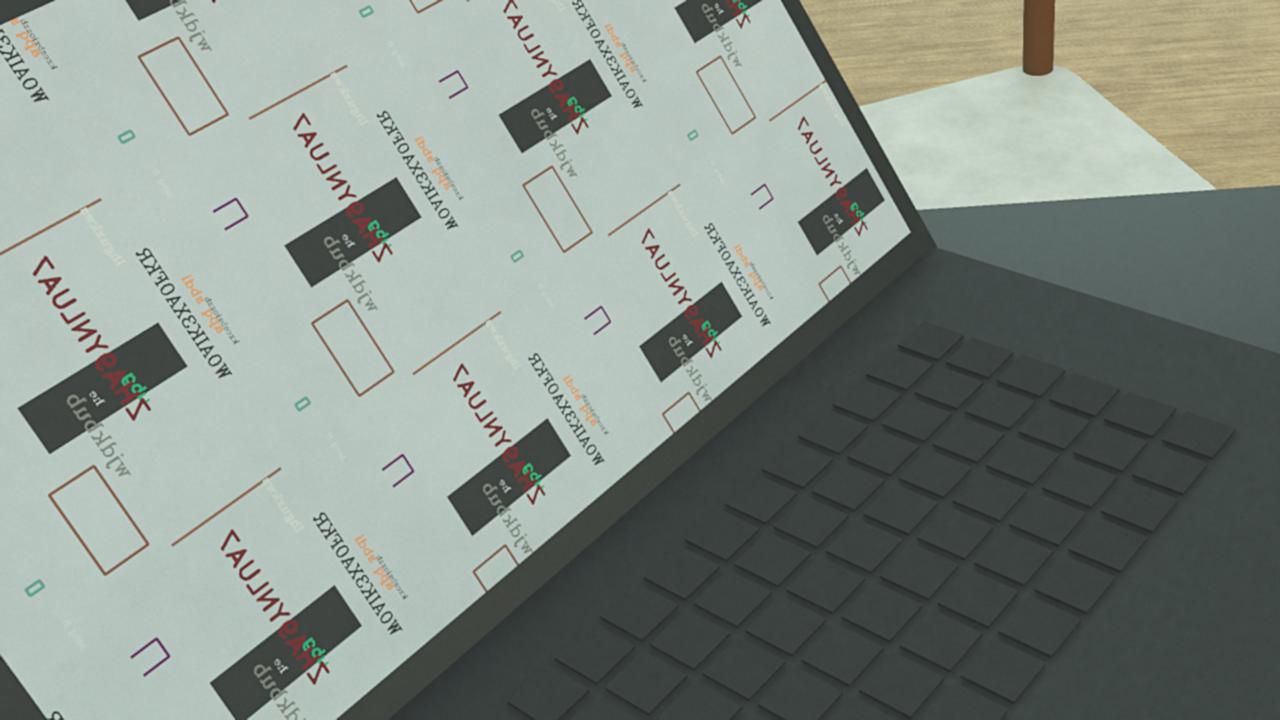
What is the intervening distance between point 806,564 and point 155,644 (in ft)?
0.593

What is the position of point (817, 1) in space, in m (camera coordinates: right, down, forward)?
(0.312, -0.631, 2.731)

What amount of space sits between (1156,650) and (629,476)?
163 mm

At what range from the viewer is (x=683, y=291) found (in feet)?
1.657

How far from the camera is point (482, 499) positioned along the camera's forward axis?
451mm

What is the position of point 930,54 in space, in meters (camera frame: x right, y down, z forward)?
(0.470, -0.494, 2.509)

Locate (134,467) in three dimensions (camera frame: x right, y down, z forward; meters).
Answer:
(-0.129, 0.027, 0.396)

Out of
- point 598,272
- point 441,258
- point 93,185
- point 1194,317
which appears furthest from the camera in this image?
point 1194,317

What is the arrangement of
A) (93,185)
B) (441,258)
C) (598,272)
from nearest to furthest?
(93,185) < (441,258) < (598,272)

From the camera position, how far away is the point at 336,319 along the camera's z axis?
434 mm

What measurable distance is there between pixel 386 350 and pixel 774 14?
7.88 inches

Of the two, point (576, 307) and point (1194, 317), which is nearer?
point (576, 307)

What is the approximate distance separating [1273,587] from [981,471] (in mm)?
89

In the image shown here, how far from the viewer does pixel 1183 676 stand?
0.399m

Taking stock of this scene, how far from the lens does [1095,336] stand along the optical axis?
0.518 meters

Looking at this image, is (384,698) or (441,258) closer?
(384,698)

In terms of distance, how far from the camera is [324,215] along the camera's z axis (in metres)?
0.438

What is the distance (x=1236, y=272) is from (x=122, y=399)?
0.384 metres

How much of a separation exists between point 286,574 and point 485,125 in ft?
0.490

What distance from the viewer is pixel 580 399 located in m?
0.476

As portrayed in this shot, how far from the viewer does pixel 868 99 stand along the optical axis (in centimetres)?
241.4

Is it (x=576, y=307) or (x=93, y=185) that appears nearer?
(x=93, y=185)

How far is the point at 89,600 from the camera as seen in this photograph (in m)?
0.384
